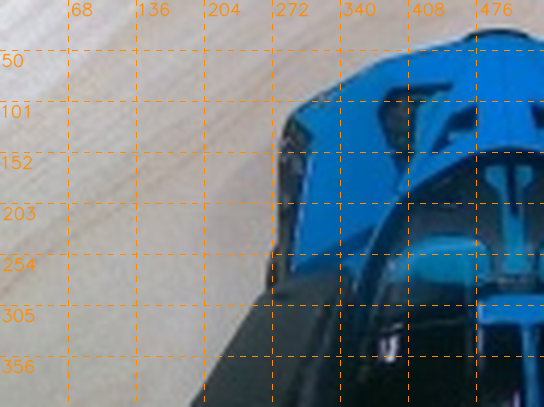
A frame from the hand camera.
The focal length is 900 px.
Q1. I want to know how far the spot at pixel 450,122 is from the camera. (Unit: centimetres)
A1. 13.4 centimeters

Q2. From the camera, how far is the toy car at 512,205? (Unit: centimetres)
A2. 11.1 centimeters

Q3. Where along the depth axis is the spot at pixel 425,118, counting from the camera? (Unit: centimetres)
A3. 13.5 centimeters

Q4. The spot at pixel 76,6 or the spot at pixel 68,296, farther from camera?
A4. the spot at pixel 76,6

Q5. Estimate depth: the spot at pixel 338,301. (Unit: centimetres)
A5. 9.1 centimeters

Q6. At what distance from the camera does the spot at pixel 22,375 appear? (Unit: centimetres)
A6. 14.7 centimeters

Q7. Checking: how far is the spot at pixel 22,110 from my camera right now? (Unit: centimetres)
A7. 17.7 centimeters

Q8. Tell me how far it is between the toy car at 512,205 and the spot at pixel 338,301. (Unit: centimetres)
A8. 3.2 centimeters

